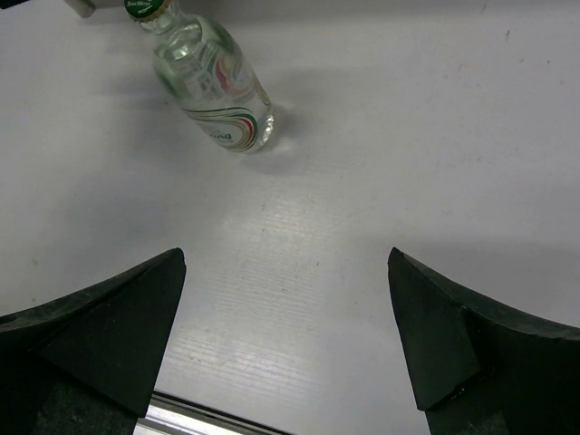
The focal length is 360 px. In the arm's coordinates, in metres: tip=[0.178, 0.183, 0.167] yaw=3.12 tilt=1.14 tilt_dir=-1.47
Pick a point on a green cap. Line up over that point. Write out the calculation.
Green cap: at (138, 13)
Going straight down, the gripper lands at: (342, 282)
Offset right in the picture ~ -0.087 m
Offset up in the picture ~ 0.141 m
Picture right, in the arm's axes = (cos(yaw), sin(yaw)) = (cos(3.12), sin(3.12)) = (-1.000, 0.022)
Picture up, in the arm's axes = (-sin(yaw), cos(yaw)) = (-0.022, -1.000)
Move = offset right * picture right + offset up * picture up = -0.087 * (-1.000, 0.022) + 0.141 * (-0.022, -1.000) = (0.084, -0.143) m
Goal = tip + move = (0.178, 0.183) + (0.084, -0.143) = (0.262, 0.040) m
Length of the move = sqrt(0.084**2 + (-0.143)**2) = 0.166 m
Already lined up (within 0.02 m)? 0.166 >= 0.02, so no
